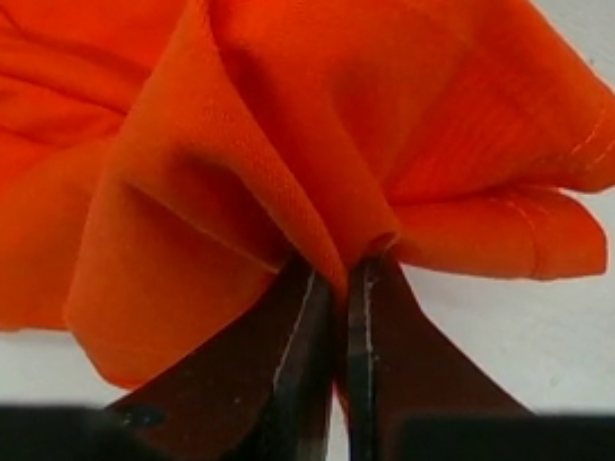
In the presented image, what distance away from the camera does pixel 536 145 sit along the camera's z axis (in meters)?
0.164

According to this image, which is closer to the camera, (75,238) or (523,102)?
(523,102)

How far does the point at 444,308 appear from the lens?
35.0cm

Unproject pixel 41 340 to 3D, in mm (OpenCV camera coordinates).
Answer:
(-107, 44, 376)

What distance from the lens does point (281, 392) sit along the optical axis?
8.5 centimetres

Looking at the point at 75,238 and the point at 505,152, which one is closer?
the point at 505,152

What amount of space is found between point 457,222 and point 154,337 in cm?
6.2

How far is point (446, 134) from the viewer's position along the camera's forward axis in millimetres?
159

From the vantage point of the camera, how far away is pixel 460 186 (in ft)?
0.560

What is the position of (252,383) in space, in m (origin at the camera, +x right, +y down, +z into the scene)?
(-0.005, 0.014, 0.087)

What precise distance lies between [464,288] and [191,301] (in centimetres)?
20.9

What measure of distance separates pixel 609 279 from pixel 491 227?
0.593ft

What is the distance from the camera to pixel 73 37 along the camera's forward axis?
14.18 inches

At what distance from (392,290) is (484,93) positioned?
0.180 ft

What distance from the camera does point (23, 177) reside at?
0.337m

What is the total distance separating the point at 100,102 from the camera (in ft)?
1.127

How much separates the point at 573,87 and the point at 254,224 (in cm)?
6.3

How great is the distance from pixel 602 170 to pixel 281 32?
7.8 centimetres

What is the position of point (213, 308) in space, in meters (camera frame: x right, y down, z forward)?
(-0.016, 0.013, 0.158)

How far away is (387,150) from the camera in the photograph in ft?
0.500
